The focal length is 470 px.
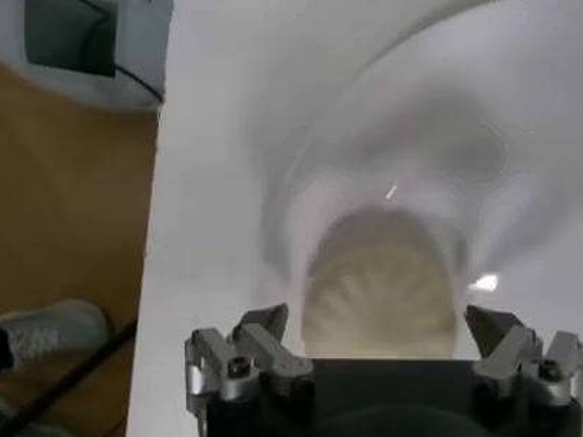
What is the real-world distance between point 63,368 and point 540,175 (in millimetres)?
1207

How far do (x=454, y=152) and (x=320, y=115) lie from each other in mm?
74

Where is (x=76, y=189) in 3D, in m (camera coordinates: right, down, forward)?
(-0.485, -0.067, 1.145)

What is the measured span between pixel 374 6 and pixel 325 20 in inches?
1.05

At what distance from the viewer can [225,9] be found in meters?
0.256

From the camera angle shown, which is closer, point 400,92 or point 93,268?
point 400,92

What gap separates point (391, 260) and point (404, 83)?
3.38 inches

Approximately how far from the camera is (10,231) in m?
1.196

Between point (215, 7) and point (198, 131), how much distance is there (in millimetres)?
67

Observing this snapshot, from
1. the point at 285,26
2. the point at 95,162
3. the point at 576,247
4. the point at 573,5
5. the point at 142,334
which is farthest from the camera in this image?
the point at 95,162

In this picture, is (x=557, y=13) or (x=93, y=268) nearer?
(x=557, y=13)

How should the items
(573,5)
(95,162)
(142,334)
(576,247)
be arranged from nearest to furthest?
(573,5), (576,247), (142,334), (95,162)

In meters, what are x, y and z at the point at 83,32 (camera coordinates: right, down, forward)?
(-0.345, -0.314, 0.830)

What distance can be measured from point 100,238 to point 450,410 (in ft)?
3.666

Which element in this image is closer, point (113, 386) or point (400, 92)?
point (400, 92)

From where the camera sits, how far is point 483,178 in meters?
0.227

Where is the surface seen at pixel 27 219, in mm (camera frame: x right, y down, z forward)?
(-607, 2, 1183)

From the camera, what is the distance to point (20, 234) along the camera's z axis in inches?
46.91

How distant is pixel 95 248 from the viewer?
3.780ft

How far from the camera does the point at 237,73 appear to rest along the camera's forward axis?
25.9cm

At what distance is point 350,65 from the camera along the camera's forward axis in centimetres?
24.4

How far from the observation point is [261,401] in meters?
0.147

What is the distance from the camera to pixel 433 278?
23.1cm
